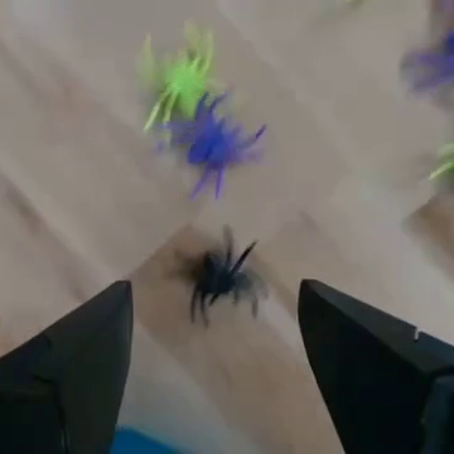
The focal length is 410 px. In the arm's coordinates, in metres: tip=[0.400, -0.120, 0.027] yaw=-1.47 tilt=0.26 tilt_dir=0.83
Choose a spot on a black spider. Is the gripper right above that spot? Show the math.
Black spider: pixel (218, 275)
Going straight down, the gripper lands at: (230, 265)
Offset right in the picture: about -0.004 m
Offset up in the picture: about -0.005 m
Picture right, in the arm's axes = (cos(yaw), sin(yaw)) = (cos(-1.47), sin(-1.47)) = (0.101, -0.995)
Picture up, in the arm's axes = (-sin(yaw), cos(yaw)) = (0.995, 0.101)
Move = offset right * picture right + offset up * picture up = -0.004 * (0.101, -0.995) + (-0.005) * (0.995, 0.101) = (-0.005, 0.003) m
Target = tip + move = (0.400, -0.120) + (-0.005, 0.003) = (0.395, -0.117) m
Length of the move = sqrt((-0.005)^2 + 0.003^2) = 0.006 m
Lined up (within 0.02 m)? 0.006 < 0.02, so yes
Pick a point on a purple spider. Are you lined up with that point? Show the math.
Purple spider: pixel (213, 140)
Going straight down, the gripper lands at: (230, 265)
Offset right in the picture: about -0.007 m
Offset up in the picture: about 0.042 m
Picture right, in the arm's axes = (cos(yaw), sin(yaw)) = (cos(-1.47), sin(-1.47)) = (0.101, -0.995)
Picture up, in the arm's axes = (-sin(yaw), cos(yaw)) = (0.995, 0.101)
Move = offset right * picture right + offset up * picture up = -0.007 * (0.101, -0.995) + 0.042 * (0.995, 0.101) = (0.041, 0.011) m
Target = tip + move = (0.400, -0.120) + (0.041, 0.011) = (0.441, -0.109) m
Length of the move = sqrt(0.041^2 + 0.011^2) = 0.042 m
Lined up (within 0.02 m)? 0.042 >= 0.02, so no
